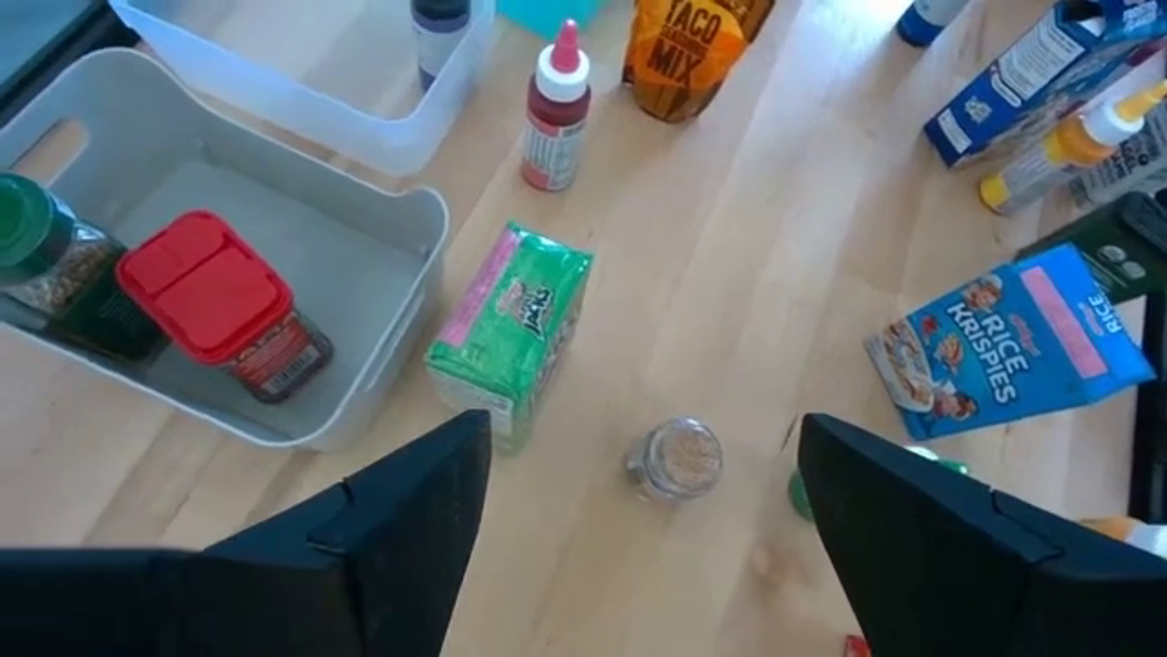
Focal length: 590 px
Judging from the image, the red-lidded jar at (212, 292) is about 0.10 m long.
